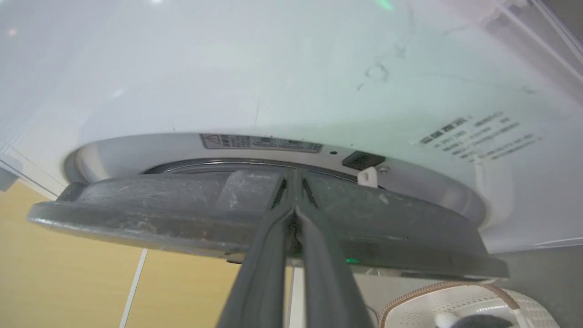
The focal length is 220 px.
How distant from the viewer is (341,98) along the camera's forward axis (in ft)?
0.266

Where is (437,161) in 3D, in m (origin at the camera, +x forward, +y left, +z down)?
(0.110, -0.072, 0.000)

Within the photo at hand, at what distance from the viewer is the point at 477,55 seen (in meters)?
0.062

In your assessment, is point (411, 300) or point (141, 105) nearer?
point (141, 105)

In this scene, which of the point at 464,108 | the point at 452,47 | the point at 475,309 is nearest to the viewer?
the point at 452,47

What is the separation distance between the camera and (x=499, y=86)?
0.071 meters

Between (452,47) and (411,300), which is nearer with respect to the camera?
(452,47)

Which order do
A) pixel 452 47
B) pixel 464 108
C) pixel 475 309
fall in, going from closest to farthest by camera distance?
1. pixel 452 47
2. pixel 464 108
3. pixel 475 309

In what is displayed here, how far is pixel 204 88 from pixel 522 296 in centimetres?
48.4

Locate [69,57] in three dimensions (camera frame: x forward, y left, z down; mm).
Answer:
(74, 78, -36)

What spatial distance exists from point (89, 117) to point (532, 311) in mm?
529

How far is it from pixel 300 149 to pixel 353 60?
8.3 cm

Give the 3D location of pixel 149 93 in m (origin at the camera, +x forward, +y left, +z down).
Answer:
(0.087, 0.056, -0.027)

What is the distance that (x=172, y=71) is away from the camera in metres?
0.076

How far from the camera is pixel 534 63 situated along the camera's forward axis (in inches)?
2.51

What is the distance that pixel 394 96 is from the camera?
0.078 meters

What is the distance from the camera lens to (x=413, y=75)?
70mm

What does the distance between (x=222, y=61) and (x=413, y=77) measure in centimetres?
6.1

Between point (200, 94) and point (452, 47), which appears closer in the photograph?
point (452, 47)

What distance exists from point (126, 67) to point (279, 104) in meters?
0.055

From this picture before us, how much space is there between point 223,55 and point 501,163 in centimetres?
13.4

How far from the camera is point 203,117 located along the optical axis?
97 millimetres

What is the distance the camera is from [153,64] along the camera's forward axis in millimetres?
74
